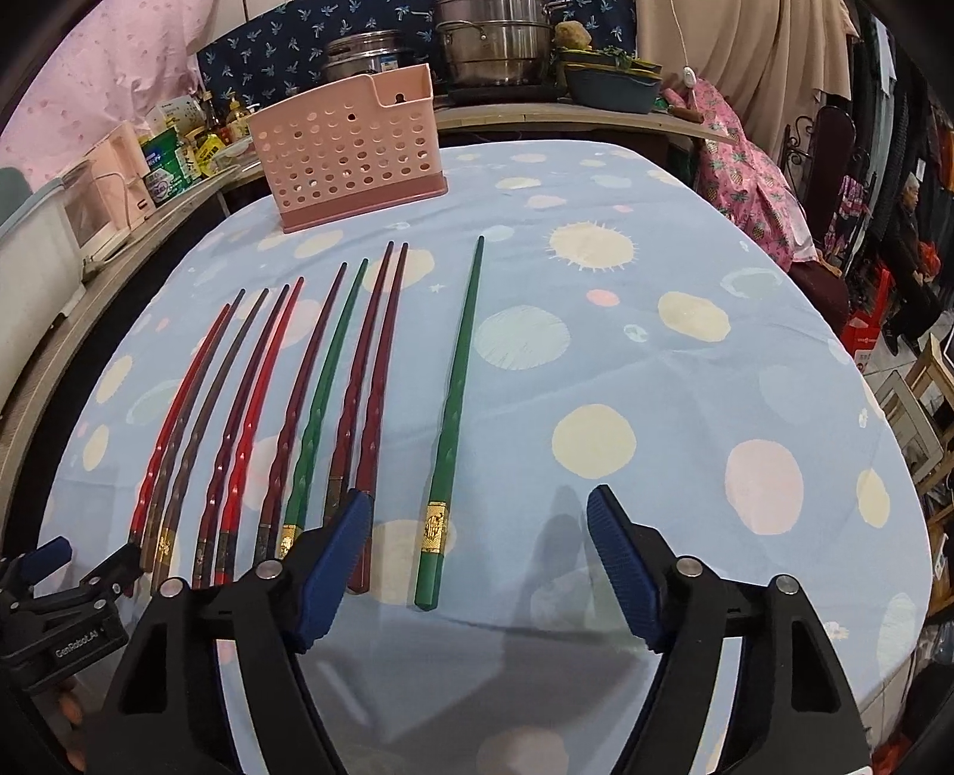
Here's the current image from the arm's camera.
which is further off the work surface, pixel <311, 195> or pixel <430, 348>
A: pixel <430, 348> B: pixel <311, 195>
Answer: B
